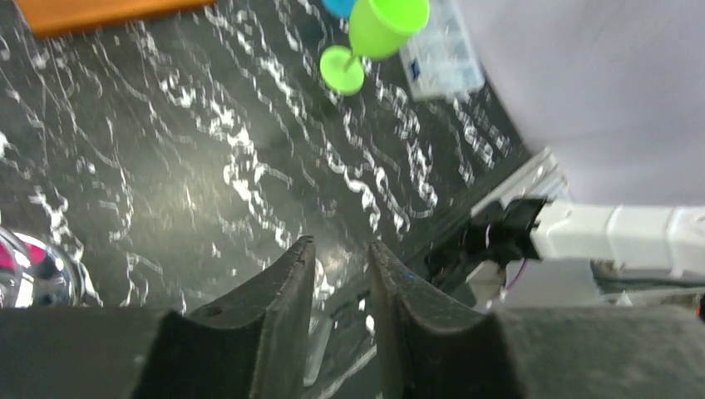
[INFO] shallower of the surface at 87,111 and the surface at 500,119: the surface at 87,111
[INFO] camera-nearest of the surface at 171,192 and the surface at 381,268: the surface at 381,268
[INFO] further back: the surface at 445,289 or the surface at 72,281: the surface at 445,289
[INFO] the surface at 450,335 depth from viewpoint: 43 millimetres
